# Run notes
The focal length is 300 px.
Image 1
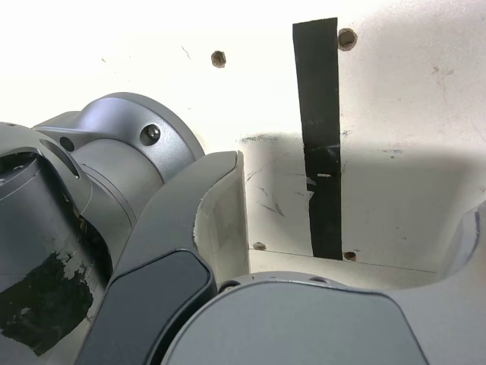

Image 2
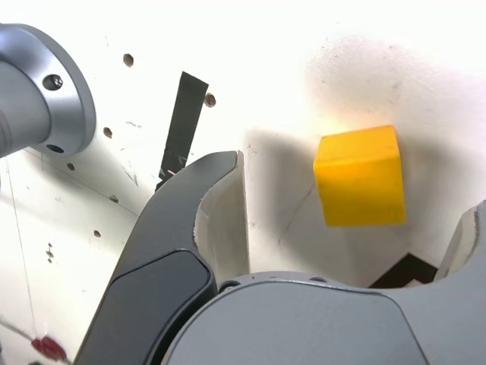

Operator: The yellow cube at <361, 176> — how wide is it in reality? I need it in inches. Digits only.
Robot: 1.6
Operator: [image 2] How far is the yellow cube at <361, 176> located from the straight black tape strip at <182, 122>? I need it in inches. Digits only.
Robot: 5.1
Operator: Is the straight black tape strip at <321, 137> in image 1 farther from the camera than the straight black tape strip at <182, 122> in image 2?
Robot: no
